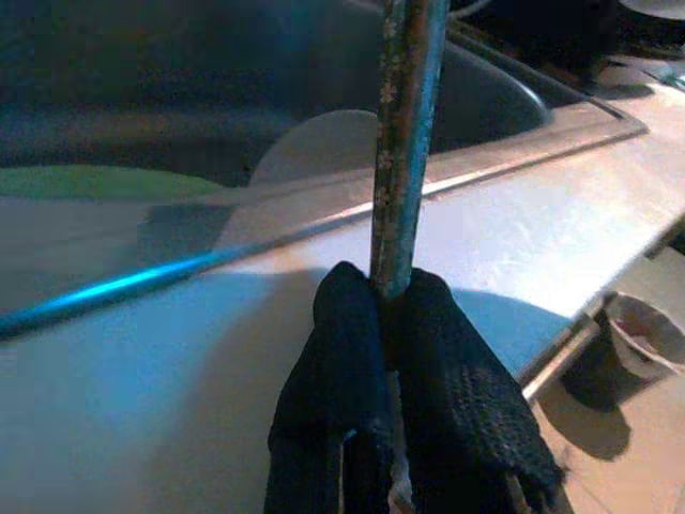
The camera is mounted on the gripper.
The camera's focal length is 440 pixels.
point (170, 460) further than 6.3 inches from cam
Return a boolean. False
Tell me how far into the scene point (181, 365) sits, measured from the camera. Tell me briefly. About 3.4 inches from the camera.
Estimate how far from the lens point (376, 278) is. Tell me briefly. Estimated at 3.5 inches.
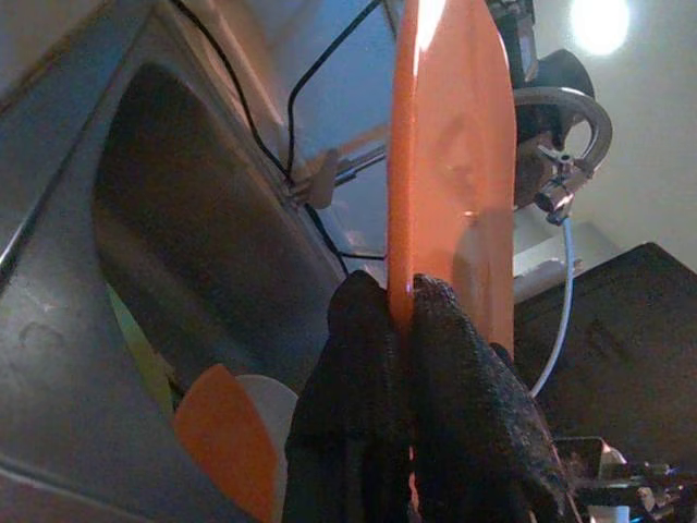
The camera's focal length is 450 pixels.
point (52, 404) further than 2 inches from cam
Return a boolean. True
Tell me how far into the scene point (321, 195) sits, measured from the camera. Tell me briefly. About 21.0 inches from the camera.
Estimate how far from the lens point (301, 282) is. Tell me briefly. Estimated at 22.9 inches.
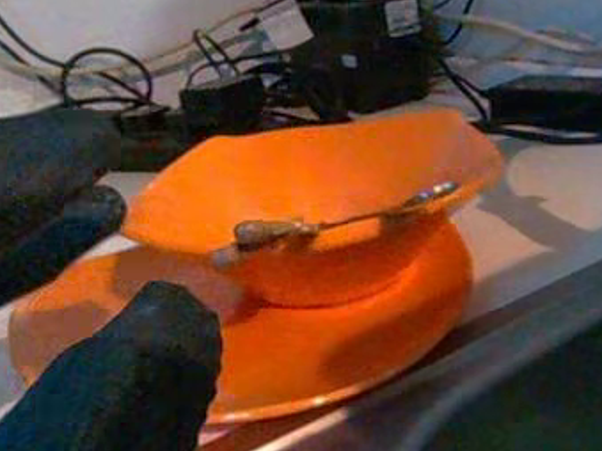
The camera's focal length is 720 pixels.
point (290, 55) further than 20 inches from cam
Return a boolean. True
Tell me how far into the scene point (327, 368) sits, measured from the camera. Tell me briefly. About 12.2 inches from the camera.
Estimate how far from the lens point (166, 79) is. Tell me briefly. Estimated at 34.0 inches.
